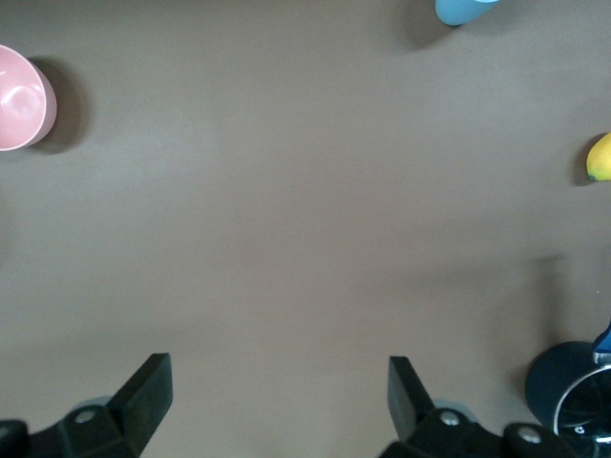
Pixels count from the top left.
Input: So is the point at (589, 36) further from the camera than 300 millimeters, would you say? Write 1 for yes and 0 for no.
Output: 1
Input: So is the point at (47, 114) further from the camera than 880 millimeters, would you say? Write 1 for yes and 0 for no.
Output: 0
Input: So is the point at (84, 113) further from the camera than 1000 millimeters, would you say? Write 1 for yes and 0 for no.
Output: 0
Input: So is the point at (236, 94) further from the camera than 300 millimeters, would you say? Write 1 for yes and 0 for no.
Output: 1
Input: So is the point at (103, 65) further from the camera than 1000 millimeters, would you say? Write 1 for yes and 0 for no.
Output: 0
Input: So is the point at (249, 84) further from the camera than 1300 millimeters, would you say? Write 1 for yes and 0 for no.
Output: 0
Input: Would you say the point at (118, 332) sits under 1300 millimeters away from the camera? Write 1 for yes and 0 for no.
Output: 1
